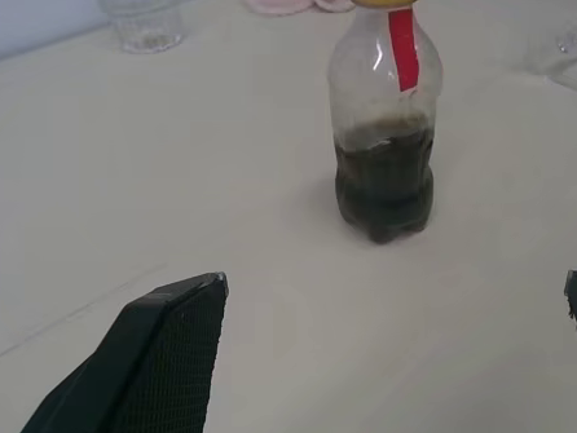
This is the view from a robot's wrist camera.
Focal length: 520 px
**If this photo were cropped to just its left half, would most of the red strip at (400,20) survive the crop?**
No.

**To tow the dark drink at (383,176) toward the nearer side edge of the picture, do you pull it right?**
Yes.

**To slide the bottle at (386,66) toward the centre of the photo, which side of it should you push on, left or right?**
Right.

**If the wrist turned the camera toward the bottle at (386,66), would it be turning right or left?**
Right.

